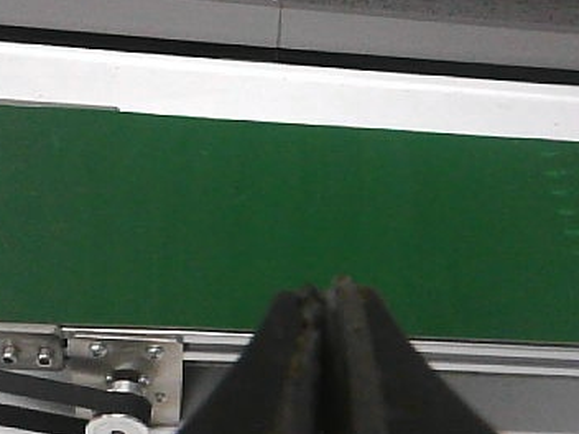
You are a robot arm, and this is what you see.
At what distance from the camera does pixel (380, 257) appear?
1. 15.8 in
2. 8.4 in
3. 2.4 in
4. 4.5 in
1.
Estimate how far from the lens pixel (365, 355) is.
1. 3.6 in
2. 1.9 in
1.
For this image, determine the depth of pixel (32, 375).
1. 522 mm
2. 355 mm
2.
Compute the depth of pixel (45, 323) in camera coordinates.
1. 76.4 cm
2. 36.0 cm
2.
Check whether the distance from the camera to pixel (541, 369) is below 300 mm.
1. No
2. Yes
1.
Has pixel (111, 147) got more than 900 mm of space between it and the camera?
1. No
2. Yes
1.
